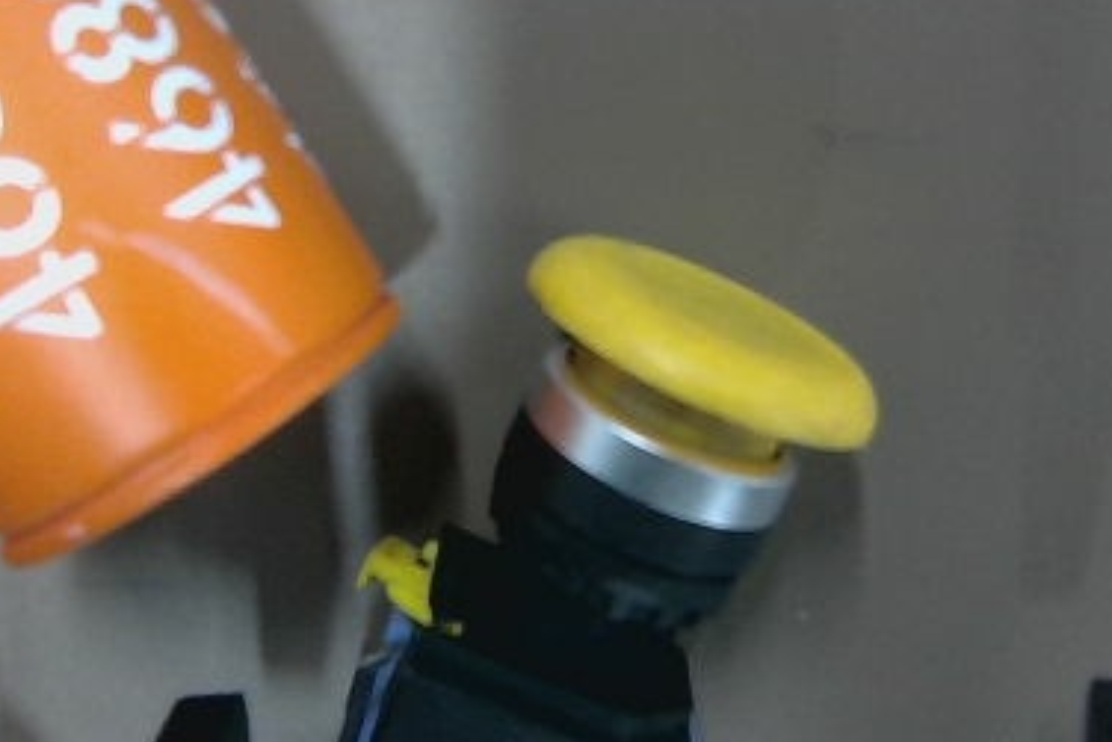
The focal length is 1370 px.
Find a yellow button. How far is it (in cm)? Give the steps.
Location: (663, 317)
Edge pixels: (537, 257), (873, 425)
Span in pixels = √((873 − 537)² + (425 − 257)²) = 376 px
Actual span ≈ 3.8 cm
Depth = focal length × actual span / span in pixels = 1370 × 3.8 / 376 = 13.8 cm
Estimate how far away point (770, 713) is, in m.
0.171
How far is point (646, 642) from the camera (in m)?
0.146
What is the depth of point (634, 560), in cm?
13.8
